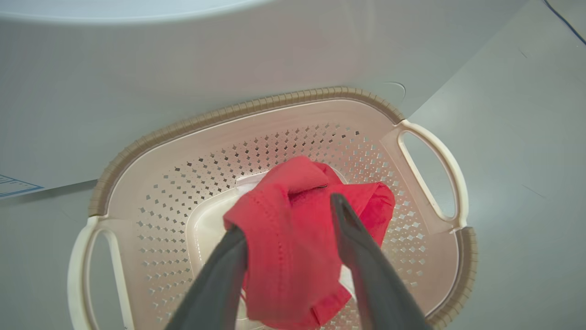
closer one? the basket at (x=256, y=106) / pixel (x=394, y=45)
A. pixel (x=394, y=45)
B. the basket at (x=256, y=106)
A
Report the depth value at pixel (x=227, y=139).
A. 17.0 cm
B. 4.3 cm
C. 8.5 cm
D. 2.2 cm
A
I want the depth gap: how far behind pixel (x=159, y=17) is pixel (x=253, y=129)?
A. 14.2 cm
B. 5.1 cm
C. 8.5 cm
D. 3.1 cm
C
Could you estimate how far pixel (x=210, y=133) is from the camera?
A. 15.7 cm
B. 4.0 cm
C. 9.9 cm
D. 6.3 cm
A
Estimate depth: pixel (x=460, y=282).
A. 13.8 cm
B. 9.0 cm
A
